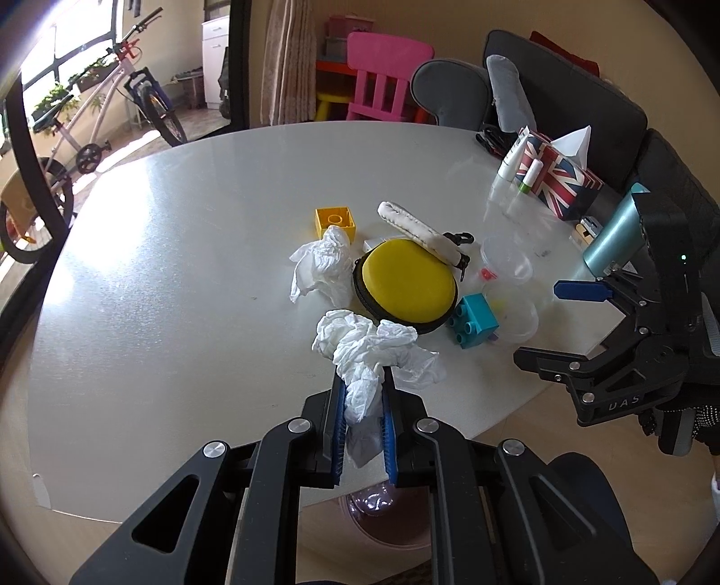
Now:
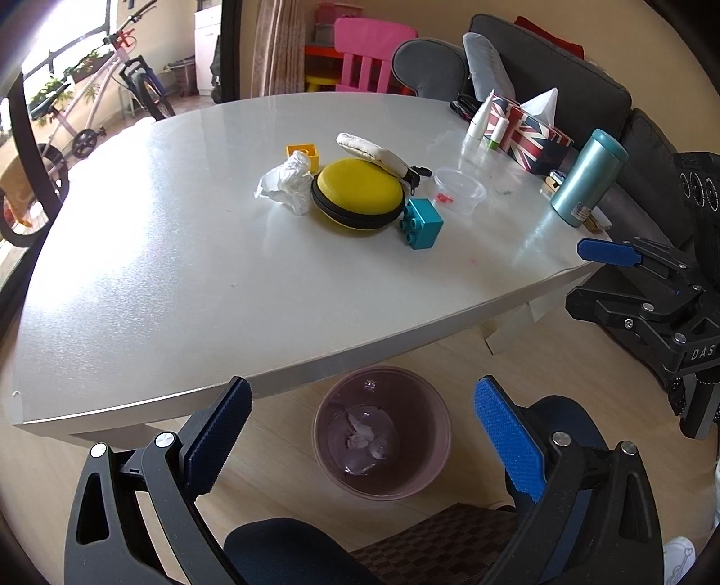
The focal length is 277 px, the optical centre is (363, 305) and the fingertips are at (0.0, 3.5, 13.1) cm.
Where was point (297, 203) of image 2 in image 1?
[337, 295]
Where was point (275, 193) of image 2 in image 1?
[311, 287]
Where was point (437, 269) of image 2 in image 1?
[485, 370]
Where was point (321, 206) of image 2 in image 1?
[367, 308]
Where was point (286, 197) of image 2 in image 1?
[323, 288]
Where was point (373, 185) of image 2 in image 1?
[424, 282]
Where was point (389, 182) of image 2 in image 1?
[441, 274]
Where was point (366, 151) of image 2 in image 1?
[417, 236]
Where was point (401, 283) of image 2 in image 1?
[452, 392]
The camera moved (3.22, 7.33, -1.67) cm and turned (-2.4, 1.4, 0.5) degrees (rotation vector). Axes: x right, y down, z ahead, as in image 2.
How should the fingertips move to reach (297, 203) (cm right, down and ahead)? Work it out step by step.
In image 1: (337, 295)
Lens distortion: too large to triangulate
Depth by eye ≈ 23.0 cm
Right of the camera ≈ -5.9 cm
Down from the camera ≈ -9.1 cm
Offset = (right, down, depth) - fingertips = (-5.9, -9.1, 23.0) - (0.0, 3.5, 13.1) = (-5.9, -12.6, 9.9) cm
Would the fingertips close on that exact spot? no
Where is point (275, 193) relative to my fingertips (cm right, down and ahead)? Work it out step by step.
In image 1: (311, 287)
Lens distortion: too large to triangulate
Depth by eye ≈ 21.5 cm
Right of the camera ≈ -7.6 cm
Down from the camera ≈ -9.6 cm
Offset = (right, down, depth) - fingertips = (-7.6, -9.6, 21.5) - (0.0, 3.5, 13.1) = (-7.6, -13.1, 8.4) cm
Would the fingertips close on that exact spot? no
